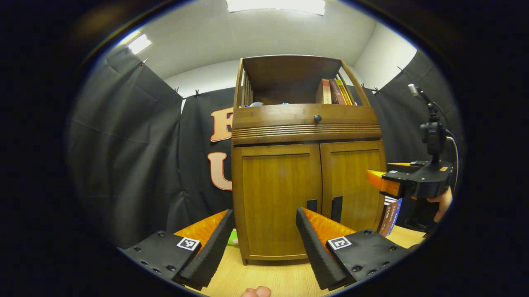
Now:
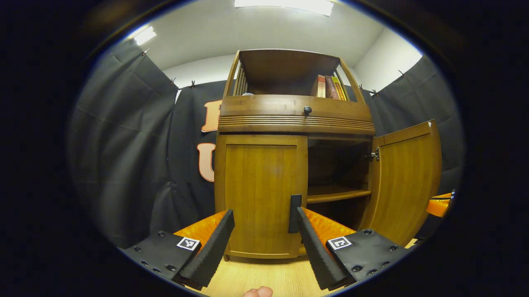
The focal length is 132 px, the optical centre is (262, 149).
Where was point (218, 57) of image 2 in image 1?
[218, 64]
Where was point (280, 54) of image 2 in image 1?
[283, 60]
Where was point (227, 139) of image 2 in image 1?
[243, 151]
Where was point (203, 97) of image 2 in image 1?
[208, 106]
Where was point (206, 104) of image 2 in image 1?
[212, 114]
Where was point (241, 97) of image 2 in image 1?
[251, 108]
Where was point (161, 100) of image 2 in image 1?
[167, 111]
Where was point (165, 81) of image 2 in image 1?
[169, 91]
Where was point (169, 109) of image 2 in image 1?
[175, 119]
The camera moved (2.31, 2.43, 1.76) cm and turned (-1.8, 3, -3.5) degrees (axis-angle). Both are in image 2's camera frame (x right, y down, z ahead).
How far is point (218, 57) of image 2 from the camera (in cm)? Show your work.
In image 1: (218, 64)
Lens distortion: too large to triangulate
Depth ~ 174.1 cm
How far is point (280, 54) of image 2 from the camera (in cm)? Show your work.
In image 1: (283, 60)
Lens distortion: too large to triangulate
Depth ~ 57.8 cm
